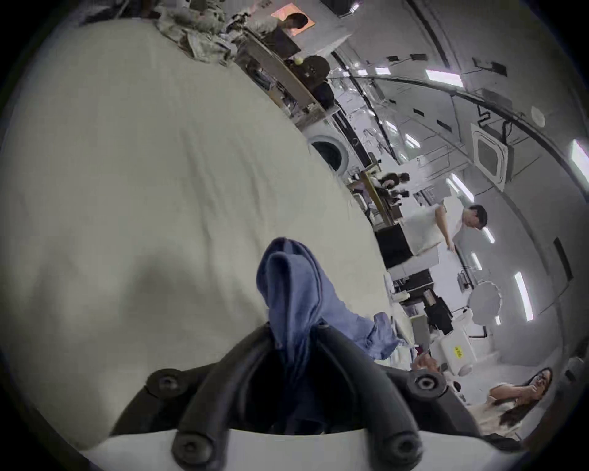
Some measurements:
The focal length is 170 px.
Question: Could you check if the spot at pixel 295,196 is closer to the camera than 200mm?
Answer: no

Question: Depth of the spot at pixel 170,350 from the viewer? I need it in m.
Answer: 0.104

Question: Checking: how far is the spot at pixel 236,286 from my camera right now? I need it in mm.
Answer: 192

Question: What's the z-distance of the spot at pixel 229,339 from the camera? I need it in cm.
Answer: 15.6

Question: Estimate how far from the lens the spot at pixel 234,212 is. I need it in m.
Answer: 0.236

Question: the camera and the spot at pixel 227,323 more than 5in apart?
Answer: yes

